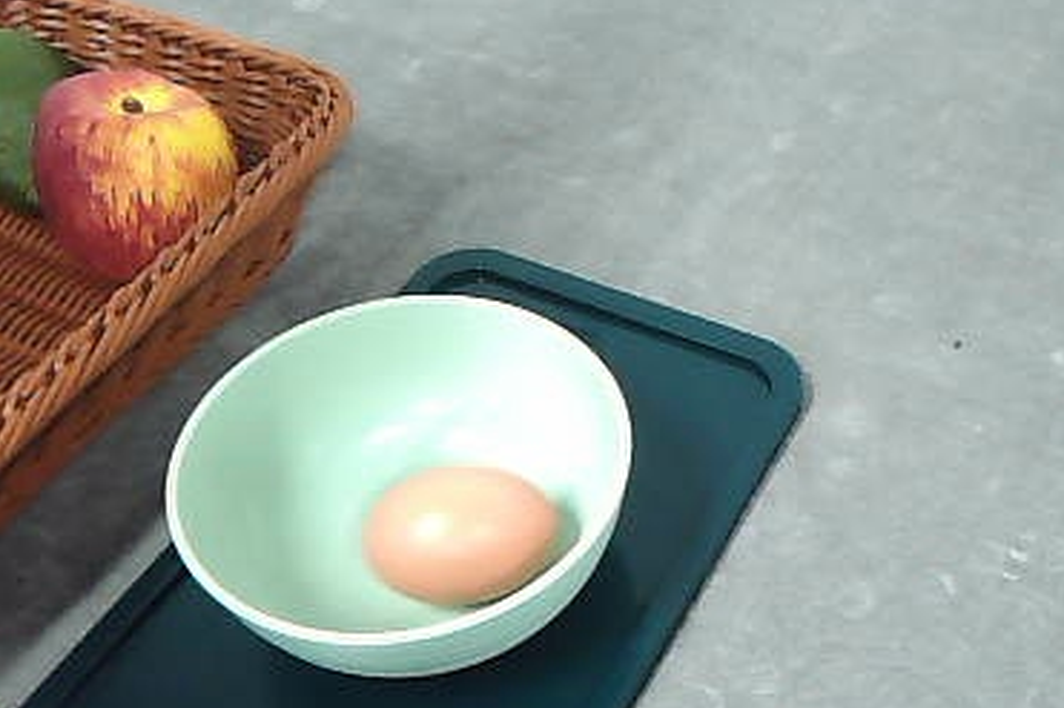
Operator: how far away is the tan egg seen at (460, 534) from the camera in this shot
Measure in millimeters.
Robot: 386
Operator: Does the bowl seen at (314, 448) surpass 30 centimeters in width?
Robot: no
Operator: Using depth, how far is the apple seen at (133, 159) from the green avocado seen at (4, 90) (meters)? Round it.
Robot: 0.09
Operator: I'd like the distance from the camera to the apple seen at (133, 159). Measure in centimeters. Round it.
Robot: 45
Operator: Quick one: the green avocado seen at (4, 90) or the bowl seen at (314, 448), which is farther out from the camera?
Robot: green avocado
